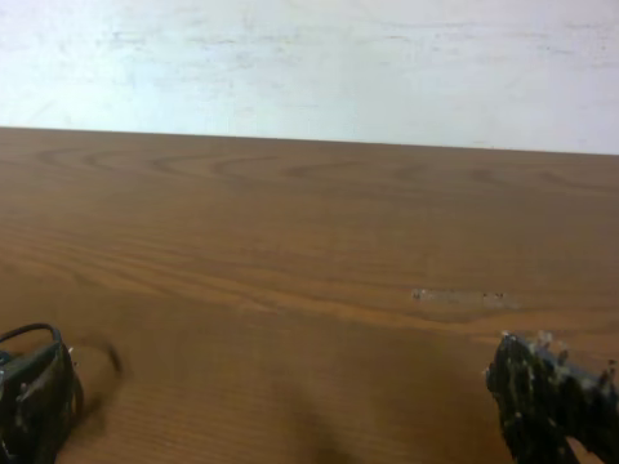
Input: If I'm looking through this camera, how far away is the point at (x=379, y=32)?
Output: Approx. 21.0 inches.
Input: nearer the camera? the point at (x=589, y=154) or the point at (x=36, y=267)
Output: The point at (x=36, y=267).
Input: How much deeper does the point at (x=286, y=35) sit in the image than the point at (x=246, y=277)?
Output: Approx. 7.0 inches.
